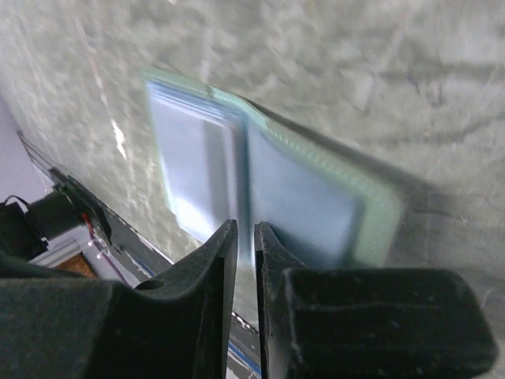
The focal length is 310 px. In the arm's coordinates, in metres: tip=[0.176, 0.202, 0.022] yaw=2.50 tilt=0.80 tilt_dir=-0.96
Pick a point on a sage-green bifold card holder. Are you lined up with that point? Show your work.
Sage-green bifold card holder: pixel (233, 163)
Going straight down, the gripper lands at: (260, 216)
Gap right in the image ≈ -0.017 m
Gap up in the image ≈ 0.024 m
Image right, in the arm's axes = (cos(yaw), sin(yaw)) = (cos(2.50), sin(2.50)) = (-0.801, 0.598)
Image up, in the arm's axes = (-sin(yaw), cos(yaw)) = (-0.598, -0.801)
Move = gap right × image right + gap up × image up = -0.017 × (-0.801, 0.598) + 0.024 × (-0.598, -0.801) = (-0.001, -0.029) m
New position = tip + move = (0.176, 0.202) + (-0.001, -0.029) = (0.175, 0.173) m
Length of the move = √((-0.001)² + (-0.029)²) = 0.029 m
Lined up (within 0.02 m)? 0.029 ≥ 0.02, so no
